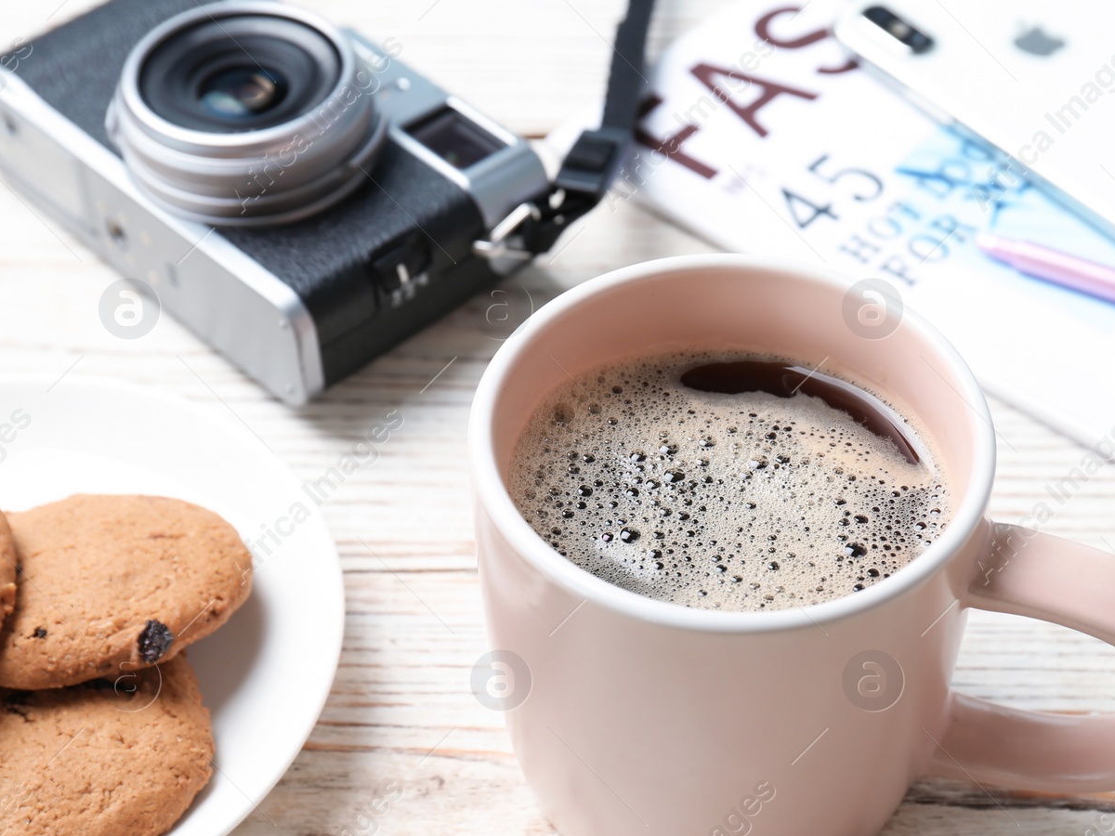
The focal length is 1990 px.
camera depth of the camera lens @ 239,73 - 44.8 centimetres
estimated depth of the white inner rim of mug @ 697,616 - 29.5 centimetres
depth of the coffee in mug @ 728,480 - 34.5 centimetres
the spot at 805,412-the mug handle closer to camera - the mug handle
